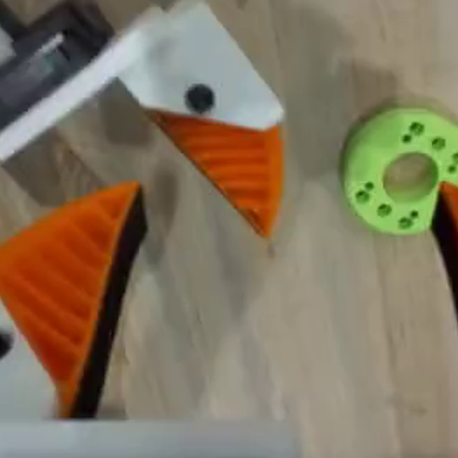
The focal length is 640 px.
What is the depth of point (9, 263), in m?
0.145
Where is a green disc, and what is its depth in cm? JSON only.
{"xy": [410, 154], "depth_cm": 43.6}
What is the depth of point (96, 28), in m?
0.222
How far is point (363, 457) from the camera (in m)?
0.535
